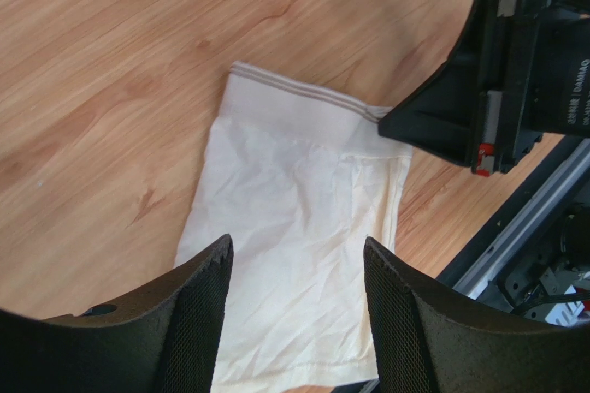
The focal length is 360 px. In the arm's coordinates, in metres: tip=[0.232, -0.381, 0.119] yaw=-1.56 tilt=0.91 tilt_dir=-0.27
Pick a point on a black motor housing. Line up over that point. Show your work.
Black motor housing: pixel (585, 82)
Where the gripper would land: (247, 224)
Gap right in the image ≈ 0.128 m
Gap up in the image ≈ 0.074 m
Image right, in the arm's axes = (cos(yaw), sin(yaw)) = (cos(-1.56), sin(-1.56)) = (0.011, -1.000)
Image up, in the arm's axes = (-sin(yaw), cos(yaw)) = (1.000, 0.011)
Move = gap right × image right + gap up × image up = 0.128 × (0.011, -1.000) + 0.074 × (1.000, 0.011) = (0.075, -0.127) m
Goal = tip + move = (0.232, -0.381) + (0.075, -0.127) = (0.307, -0.508) m
Length of the move = √(0.075² + (-0.127)²) = 0.147 m
Lined up before the move (within 0.02 m)? 0.147 ≥ 0.02, so no
